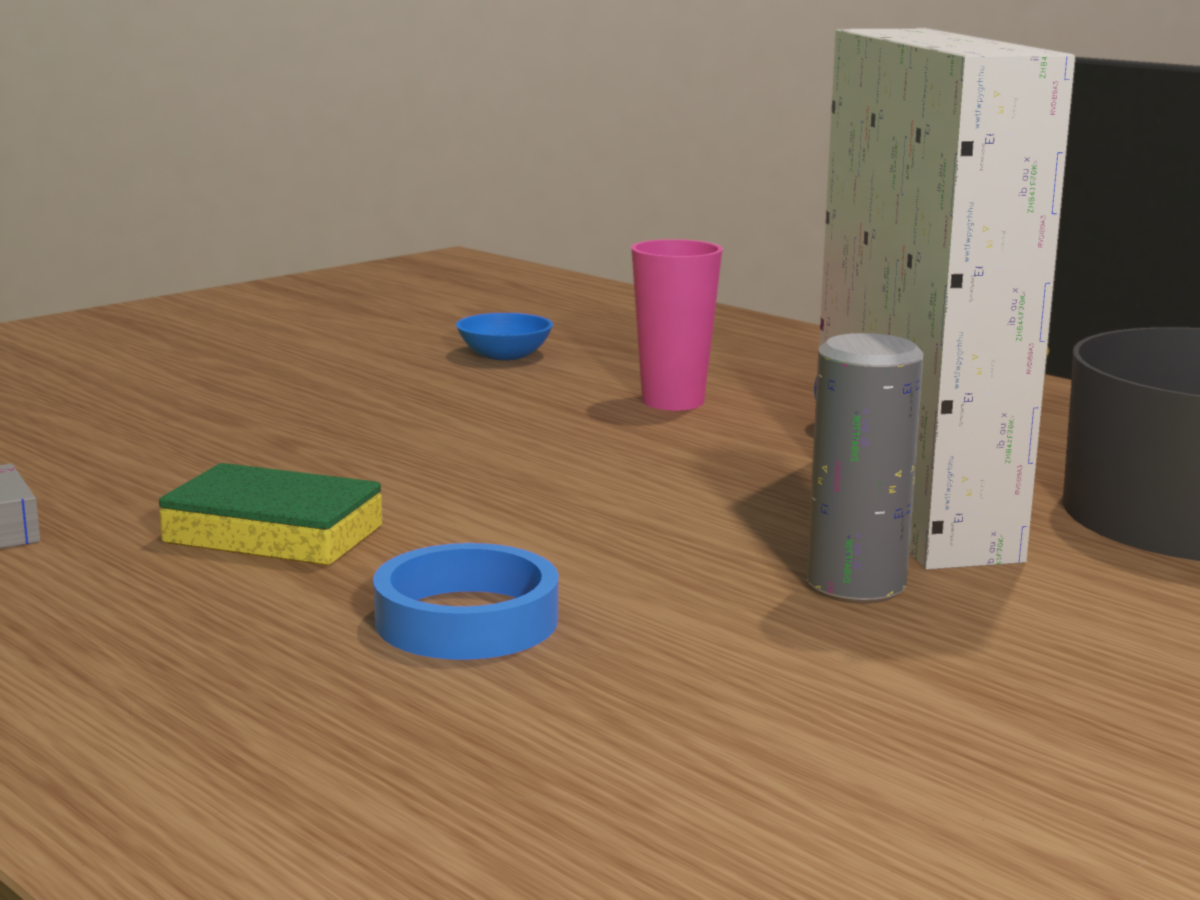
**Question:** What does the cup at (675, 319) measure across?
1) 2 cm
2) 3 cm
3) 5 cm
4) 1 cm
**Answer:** 3

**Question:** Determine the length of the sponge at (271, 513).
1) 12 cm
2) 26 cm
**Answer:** 1

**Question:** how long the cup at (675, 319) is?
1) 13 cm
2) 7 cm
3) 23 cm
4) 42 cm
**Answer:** 1

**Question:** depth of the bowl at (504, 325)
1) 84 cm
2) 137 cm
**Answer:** 2

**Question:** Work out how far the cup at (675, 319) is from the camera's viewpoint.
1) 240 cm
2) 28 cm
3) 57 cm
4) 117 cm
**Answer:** 4

